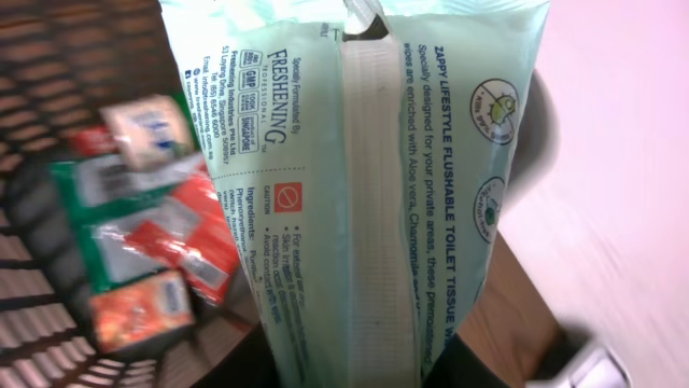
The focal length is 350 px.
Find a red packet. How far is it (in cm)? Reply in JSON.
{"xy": [142, 310], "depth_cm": 31.7}
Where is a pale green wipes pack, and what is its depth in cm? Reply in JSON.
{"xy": [357, 96], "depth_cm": 7.0}
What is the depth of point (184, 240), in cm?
35.3
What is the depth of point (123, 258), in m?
0.342
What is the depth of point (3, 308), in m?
0.234
